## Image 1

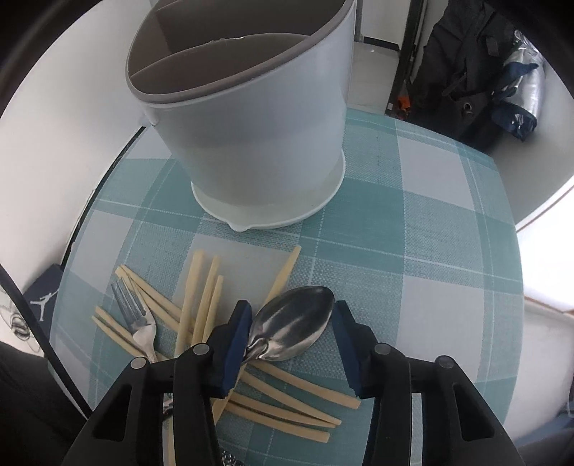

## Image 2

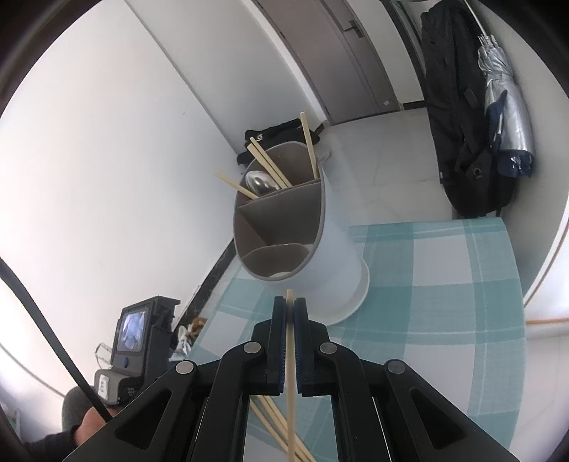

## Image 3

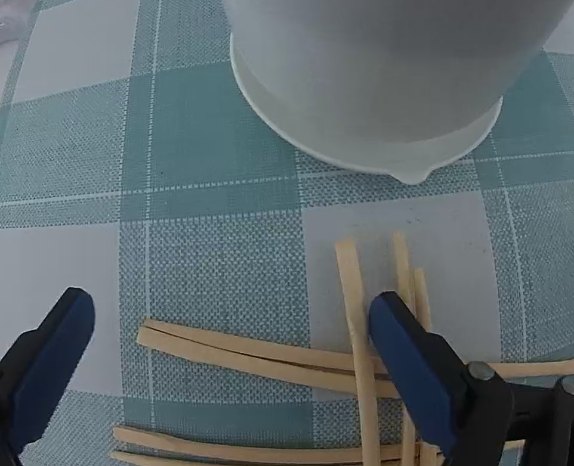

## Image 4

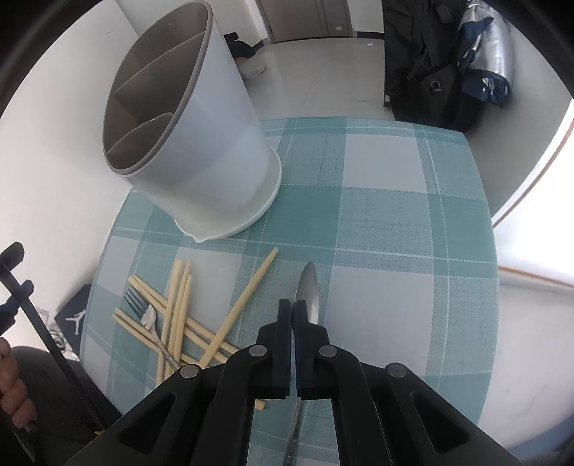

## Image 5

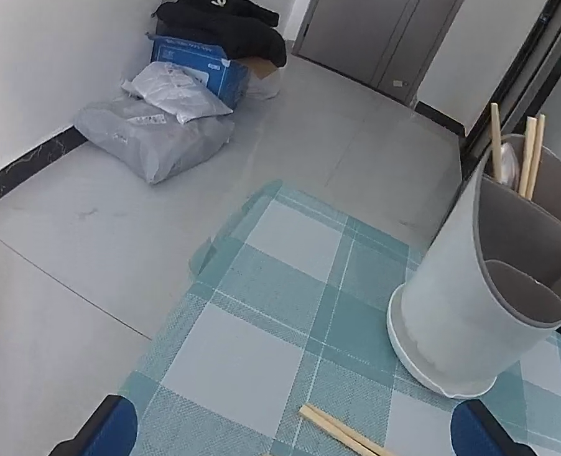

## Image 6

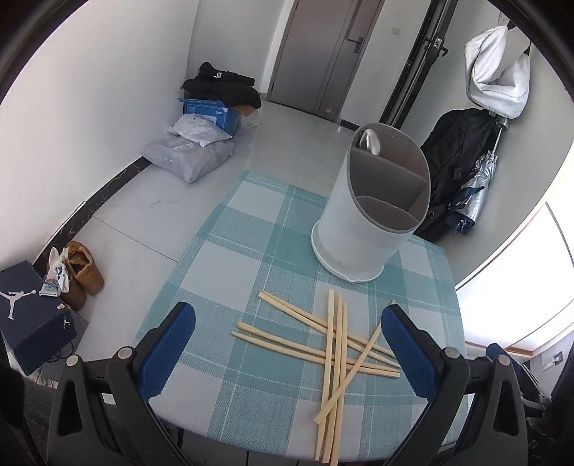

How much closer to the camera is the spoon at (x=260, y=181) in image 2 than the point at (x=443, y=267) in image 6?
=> 12.6 cm
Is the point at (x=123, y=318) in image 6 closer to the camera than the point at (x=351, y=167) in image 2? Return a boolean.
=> true
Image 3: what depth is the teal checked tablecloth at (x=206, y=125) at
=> 14.3 cm
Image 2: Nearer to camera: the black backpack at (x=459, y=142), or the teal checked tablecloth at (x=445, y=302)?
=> the teal checked tablecloth
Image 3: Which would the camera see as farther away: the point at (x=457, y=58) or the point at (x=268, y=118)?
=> the point at (x=268, y=118)
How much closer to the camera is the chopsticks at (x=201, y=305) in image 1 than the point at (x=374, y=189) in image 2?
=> 94.4 cm
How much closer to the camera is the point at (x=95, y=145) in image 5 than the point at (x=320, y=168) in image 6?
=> 27.4 cm
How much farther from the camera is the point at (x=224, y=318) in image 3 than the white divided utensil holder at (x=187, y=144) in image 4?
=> 2.8 cm
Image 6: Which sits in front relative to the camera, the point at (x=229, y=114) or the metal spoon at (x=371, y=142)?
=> the metal spoon at (x=371, y=142)
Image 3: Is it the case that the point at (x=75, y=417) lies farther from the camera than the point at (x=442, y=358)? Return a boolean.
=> true
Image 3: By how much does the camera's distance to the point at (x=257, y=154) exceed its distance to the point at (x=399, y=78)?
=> 6.5 cm
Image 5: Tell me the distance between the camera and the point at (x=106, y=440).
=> 8.0 cm
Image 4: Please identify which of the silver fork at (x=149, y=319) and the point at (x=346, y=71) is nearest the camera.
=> the silver fork at (x=149, y=319)
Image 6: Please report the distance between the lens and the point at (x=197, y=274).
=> 22.9 cm
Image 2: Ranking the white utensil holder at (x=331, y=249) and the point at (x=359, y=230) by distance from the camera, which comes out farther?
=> the point at (x=359, y=230)
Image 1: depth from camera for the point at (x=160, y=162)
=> 18.5 cm
